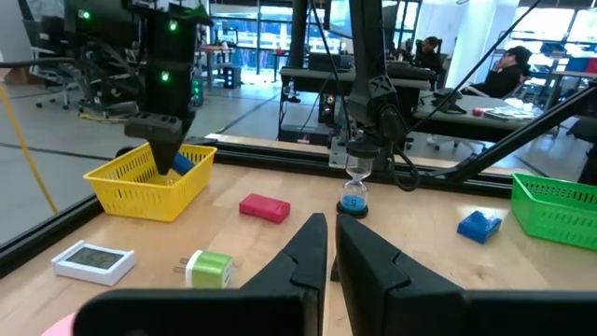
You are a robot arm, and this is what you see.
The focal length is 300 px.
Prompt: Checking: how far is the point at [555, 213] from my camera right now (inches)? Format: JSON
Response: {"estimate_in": 15.0}

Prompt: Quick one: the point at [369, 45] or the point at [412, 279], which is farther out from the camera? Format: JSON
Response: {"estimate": "point at [369, 45]"}

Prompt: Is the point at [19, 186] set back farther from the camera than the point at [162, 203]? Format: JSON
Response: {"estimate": true}

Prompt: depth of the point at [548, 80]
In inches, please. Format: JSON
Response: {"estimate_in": 130.4}

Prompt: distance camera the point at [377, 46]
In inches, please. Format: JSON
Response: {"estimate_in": 18.5}

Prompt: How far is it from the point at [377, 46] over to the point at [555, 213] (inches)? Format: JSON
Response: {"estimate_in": 13.2}

